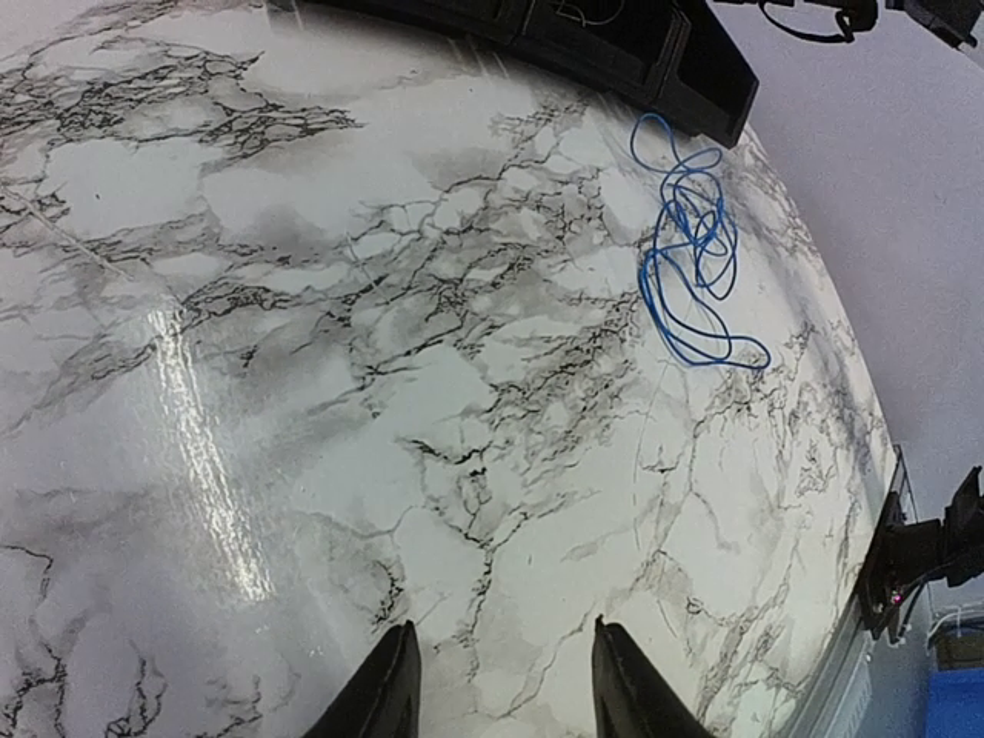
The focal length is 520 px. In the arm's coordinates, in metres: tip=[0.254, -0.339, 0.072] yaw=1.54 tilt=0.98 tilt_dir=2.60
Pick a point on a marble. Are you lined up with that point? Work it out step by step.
Marble: pixel (343, 383)
Going straight down, the gripper lands at: (384, 622)
Gap right in the picture ≈ -0.017 m
Gap up in the picture ≈ 0.073 m
Picture right, in the arm's axes = (cos(yaw), sin(yaw)) = (cos(1.54), sin(1.54)) = (0.031, 1.000)
Picture up, in the arm's axes = (-sin(yaw), cos(yaw)) = (-1.000, 0.031)
Move = gap right * picture right + gap up * picture up = -0.017 * (0.031, 1.000) + 0.073 * (-1.000, 0.031) = (-0.074, -0.015) m
Goal = tip + move = (0.254, -0.339) + (-0.074, -0.015) = (0.180, -0.354) m
Length of the move = sqrt((-0.074)^2 + (-0.015)^2) = 0.076 m
Lined up (within 0.02 m)? 0.076 >= 0.02, so no
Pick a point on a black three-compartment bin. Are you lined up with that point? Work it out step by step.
Black three-compartment bin: pixel (664, 54)
Going straight down, the gripper lands at: (384, 622)
Gap right in the picture ≈ 0.144 m
Gap up in the picture ≈ 0.329 m
Picture right, in the arm's axes = (cos(yaw), sin(yaw)) = (cos(1.54), sin(1.54)) = (0.031, 1.000)
Picture up, in the arm's axes = (-sin(yaw), cos(yaw)) = (-1.000, 0.031)
Move = gap right * picture right + gap up * picture up = 0.144 * (0.031, 1.000) + 0.329 * (-1.000, 0.031) = (-0.325, 0.154) m
Goal = tip + move = (0.254, -0.339) + (-0.325, 0.154) = (-0.071, -0.185) m
Length of the move = sqrt((-0.325)^2 + 0.154^2) = 0.360 m
Lined up (within 0.02 m)? 0.360 >= 0.02, so no
